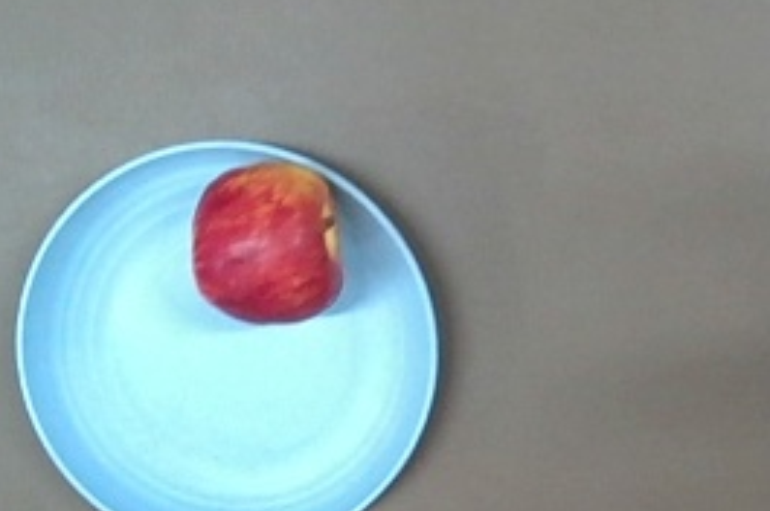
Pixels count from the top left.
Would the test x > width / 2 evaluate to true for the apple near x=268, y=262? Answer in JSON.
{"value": "no"}
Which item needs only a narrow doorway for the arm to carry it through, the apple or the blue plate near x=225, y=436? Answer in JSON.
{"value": "the apple"}
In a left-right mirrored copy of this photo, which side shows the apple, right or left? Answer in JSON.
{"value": "right"}
